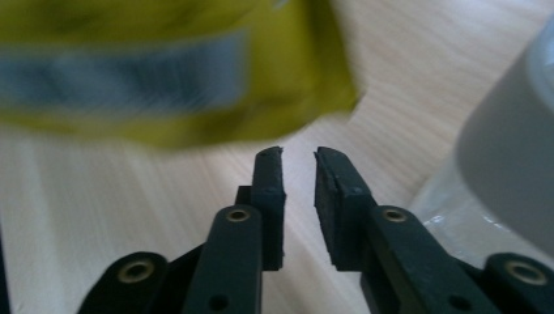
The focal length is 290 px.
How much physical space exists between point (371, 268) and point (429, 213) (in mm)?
96

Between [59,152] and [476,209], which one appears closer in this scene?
[476,209]

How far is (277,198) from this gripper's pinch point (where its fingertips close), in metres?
0.037

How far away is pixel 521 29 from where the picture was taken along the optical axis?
22.0 cm

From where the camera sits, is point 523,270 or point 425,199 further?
point 425,199

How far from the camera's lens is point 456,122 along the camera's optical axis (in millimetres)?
178

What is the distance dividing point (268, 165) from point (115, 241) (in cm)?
11.9

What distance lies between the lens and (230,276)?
0.054 metres

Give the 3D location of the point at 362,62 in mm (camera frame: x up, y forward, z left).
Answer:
(72, 216, -66)

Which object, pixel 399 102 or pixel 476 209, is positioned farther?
pixel 399 102

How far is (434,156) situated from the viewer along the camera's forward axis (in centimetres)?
16.7

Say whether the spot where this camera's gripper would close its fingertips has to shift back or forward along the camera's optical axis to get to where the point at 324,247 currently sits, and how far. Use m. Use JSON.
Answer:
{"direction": "forward", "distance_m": 0.032}

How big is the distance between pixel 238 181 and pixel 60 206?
11.1 centimetres

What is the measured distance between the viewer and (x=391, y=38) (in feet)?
0.750

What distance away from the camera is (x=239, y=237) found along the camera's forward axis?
0.065 meters

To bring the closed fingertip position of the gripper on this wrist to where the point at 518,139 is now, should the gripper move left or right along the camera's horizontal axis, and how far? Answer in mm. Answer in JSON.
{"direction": "right", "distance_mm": 44}

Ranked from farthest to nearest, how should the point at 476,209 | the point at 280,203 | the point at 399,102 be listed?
1. the point at 399,102
2. the point at 476,209
3. the point at 280,203

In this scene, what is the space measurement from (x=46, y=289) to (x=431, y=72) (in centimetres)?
27.2

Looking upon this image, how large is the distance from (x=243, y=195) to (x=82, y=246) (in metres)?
0.128

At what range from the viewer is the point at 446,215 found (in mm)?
147

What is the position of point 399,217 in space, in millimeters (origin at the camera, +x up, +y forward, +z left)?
(-15, 69, -30)

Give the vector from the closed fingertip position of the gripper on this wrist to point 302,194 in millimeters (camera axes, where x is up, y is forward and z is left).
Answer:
(-15, 49, -6)

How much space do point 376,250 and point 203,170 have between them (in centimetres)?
13.1

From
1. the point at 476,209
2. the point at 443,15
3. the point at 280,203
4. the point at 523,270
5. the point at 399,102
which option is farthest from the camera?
the point at 443,15

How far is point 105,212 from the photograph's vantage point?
0.167 metres

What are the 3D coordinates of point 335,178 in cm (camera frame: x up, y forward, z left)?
(-0.6, 8.2, -1.7)

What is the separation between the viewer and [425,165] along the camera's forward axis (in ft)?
0.539
